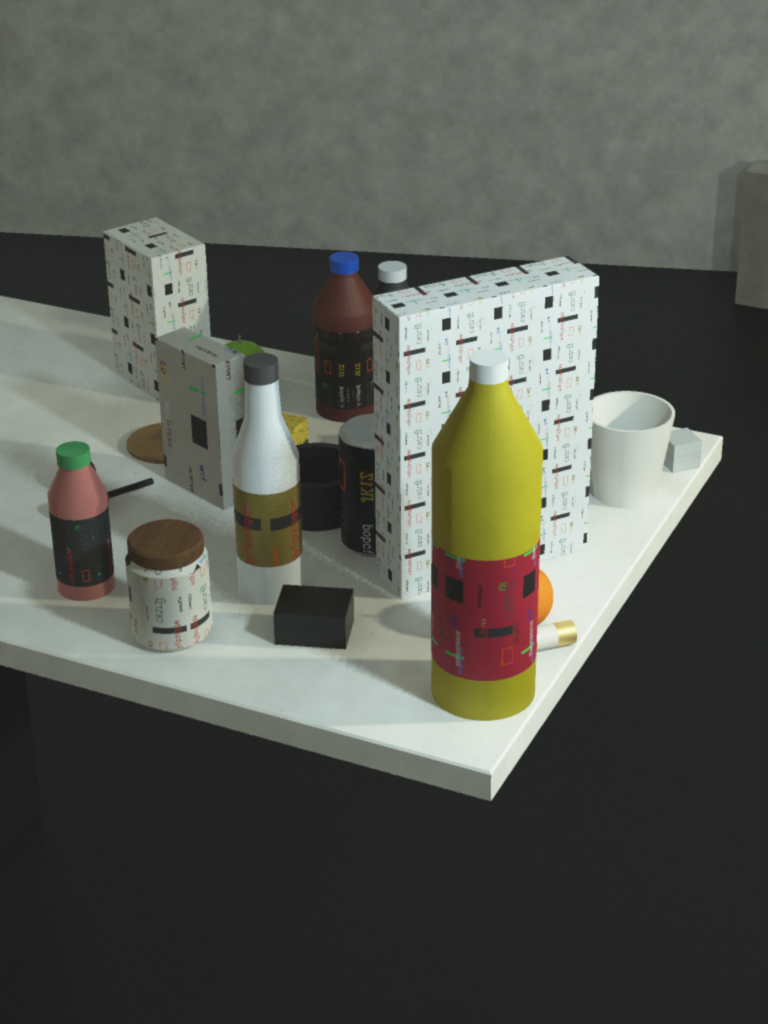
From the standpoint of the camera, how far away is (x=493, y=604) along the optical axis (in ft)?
5.204

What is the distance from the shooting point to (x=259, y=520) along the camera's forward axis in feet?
5.766

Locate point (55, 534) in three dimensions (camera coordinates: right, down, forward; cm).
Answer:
(-29.5, 2.0, 178.6)

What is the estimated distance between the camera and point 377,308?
170.5cm

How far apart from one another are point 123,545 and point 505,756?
0.481 m

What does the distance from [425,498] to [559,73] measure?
2767mm

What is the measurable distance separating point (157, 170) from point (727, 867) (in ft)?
8.192

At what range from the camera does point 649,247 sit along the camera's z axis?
4507 millimetres

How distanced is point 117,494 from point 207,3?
2.681 m

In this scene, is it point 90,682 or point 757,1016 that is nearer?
point 90,682

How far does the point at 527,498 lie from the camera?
1552 millimetres

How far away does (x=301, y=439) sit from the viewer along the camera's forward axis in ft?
6.726

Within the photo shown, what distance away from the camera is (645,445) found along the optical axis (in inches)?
74.84

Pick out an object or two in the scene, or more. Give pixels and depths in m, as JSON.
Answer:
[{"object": "bottle", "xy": [80, 526], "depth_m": 1.772}, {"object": "block", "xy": [314, 616], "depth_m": 1.724}]

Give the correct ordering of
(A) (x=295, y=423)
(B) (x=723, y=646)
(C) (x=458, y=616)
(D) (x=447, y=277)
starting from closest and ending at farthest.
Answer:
(C) (x=458, y=616) < (A) (x=295, y=423) < (B) (x=723, y=646) < (D) (x=447, y=277)

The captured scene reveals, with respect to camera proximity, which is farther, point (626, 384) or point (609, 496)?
point (626, 384)

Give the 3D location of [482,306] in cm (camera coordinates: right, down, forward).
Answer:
(8.4, -17.6, 170.0)

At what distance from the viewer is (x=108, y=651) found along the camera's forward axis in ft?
5.704
